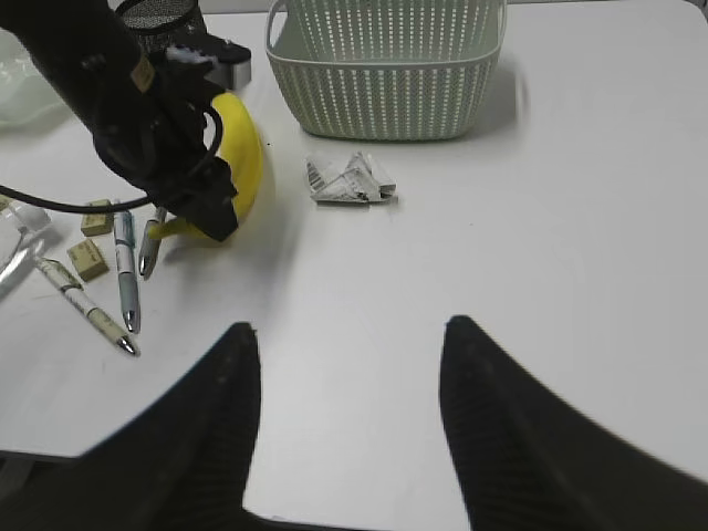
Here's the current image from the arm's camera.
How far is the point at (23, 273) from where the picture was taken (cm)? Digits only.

45.4

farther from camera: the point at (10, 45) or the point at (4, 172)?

point at (10, 45)

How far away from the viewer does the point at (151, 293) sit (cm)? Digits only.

42.8

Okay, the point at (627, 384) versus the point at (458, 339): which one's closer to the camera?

point at (458, 339)

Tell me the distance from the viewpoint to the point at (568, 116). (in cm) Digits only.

51.1

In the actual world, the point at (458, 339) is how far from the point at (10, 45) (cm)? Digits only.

74.2

